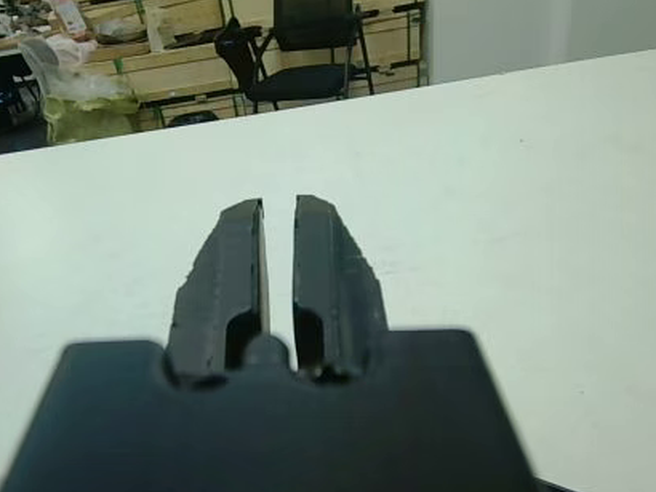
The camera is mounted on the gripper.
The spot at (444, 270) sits 292mm from the camera.
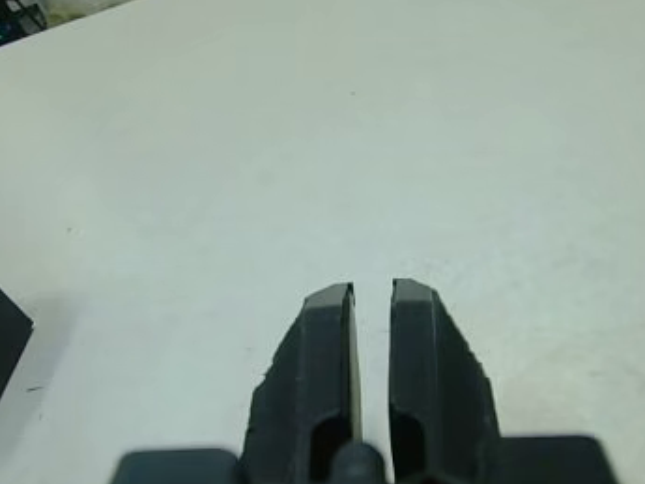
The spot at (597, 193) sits 164mm from the camera.
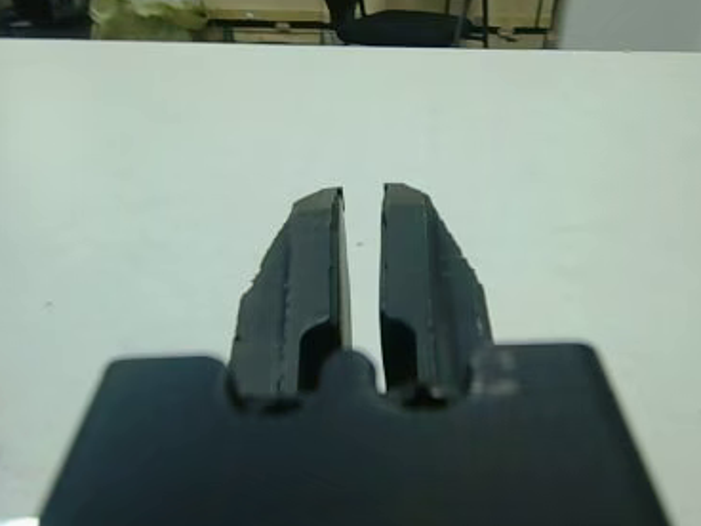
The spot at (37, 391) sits 212mm from the camera.
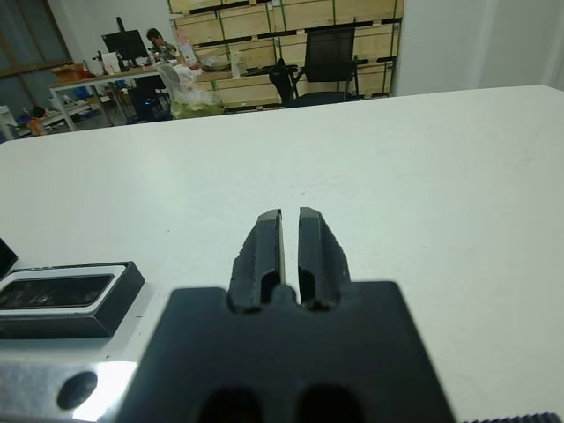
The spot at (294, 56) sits 2704mm from the camera.
